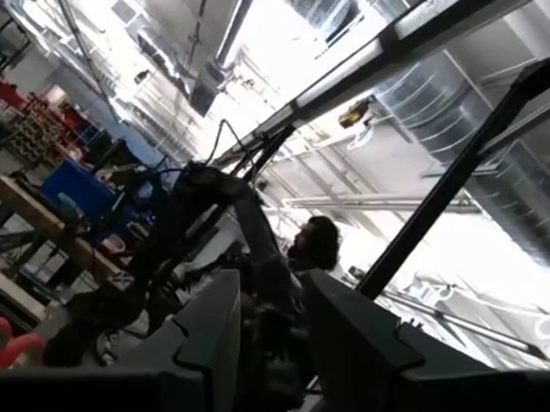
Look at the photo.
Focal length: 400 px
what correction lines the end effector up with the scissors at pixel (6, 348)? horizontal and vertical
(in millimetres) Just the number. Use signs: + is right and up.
[-164, -108]
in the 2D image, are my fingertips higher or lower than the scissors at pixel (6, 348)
higher
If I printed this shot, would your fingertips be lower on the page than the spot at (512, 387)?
no
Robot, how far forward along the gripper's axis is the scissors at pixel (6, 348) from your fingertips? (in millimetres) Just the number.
114
